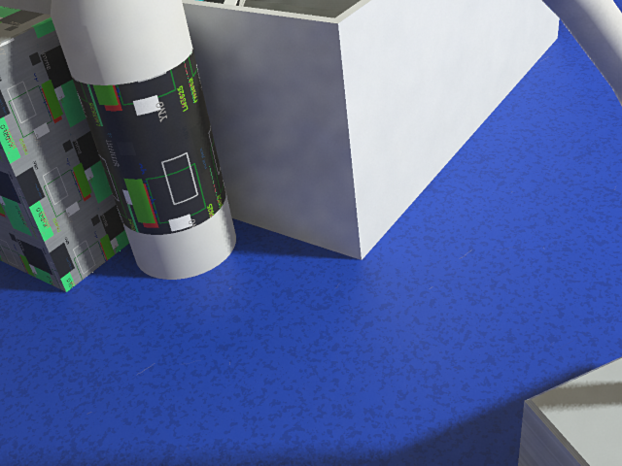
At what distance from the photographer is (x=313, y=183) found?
47.8 cm

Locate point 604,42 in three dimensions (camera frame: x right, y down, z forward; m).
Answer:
(0.075, -0.049, 0.183)

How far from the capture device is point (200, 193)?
1.550 ft

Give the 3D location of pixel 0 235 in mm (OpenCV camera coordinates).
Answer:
(-224, 2, 515)

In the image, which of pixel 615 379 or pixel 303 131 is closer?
pixel 615 379

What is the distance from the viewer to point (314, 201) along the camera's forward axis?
48.8 centimetres

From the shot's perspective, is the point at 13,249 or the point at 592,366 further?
the point at 13,249

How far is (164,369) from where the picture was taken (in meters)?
0.435

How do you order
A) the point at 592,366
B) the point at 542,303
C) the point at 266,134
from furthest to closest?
the point at 266,134 > the point at 542,303 > the point at 592,366

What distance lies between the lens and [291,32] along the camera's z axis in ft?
1.362

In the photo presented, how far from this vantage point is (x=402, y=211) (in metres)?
0.531

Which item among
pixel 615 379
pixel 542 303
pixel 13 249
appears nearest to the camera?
pixel 615 379

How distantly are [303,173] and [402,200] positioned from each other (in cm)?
8.9

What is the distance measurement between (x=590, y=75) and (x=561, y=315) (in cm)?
32.9

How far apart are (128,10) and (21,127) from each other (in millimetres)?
109

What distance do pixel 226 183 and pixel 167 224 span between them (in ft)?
0.244

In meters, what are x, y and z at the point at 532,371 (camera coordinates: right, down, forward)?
(0.124, 0.078, 0.400)

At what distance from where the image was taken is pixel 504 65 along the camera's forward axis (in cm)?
63.2

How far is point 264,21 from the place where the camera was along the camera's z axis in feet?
1.383

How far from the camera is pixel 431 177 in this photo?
0.561 metres

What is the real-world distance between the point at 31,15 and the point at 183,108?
11.4cm

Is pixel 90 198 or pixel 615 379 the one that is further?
pixel 90 198

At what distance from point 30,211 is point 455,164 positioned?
32.2cm
